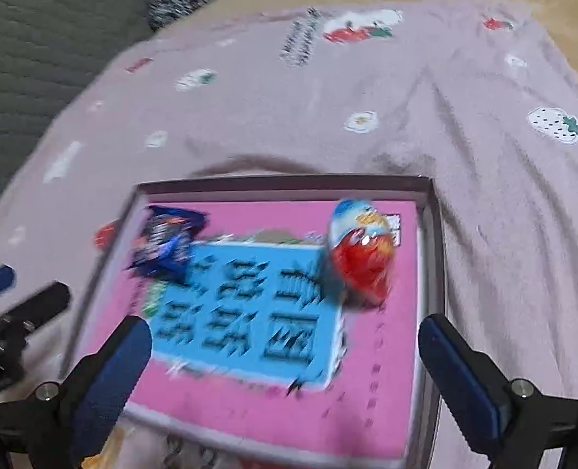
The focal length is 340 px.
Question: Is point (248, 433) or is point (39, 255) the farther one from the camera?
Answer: point (39, 255)

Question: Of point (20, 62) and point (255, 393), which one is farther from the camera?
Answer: point (20, 62)

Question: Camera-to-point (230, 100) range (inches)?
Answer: 17.0 in

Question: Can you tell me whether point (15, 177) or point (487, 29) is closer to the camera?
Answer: point (487, 29)

